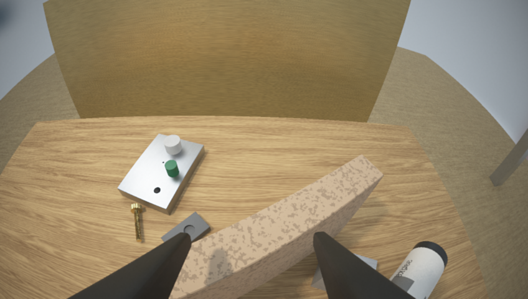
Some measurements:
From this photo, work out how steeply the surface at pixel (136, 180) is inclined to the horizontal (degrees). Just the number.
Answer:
0
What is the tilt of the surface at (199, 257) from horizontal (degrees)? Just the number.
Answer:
0
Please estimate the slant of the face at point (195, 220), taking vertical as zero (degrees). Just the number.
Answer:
90
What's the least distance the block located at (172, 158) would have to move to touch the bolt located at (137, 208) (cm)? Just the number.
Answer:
0.5
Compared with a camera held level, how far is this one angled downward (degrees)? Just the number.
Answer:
45
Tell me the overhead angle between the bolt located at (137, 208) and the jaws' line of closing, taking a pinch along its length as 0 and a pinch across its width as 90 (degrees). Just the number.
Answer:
69
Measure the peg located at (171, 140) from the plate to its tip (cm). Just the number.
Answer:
1.9
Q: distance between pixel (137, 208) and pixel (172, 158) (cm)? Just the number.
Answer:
10.3
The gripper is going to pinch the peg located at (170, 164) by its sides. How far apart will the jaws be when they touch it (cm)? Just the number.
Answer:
2.0
